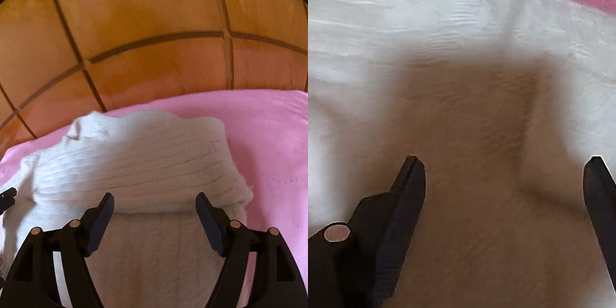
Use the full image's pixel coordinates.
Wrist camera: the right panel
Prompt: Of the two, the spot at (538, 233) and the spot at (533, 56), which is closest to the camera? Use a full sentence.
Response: Depth-wise, of the spot at (538, 233) and the spot at (533, 56), the nearer is the spot at (538, 233).

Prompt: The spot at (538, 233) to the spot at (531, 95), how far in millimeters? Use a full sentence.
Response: From the spot at (538, 233) to the spot at (531, 95) it is 71 mm.

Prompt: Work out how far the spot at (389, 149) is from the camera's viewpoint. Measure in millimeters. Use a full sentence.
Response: Along the camera's viewing axis, the spot at (389, 149) is 147 mm out.

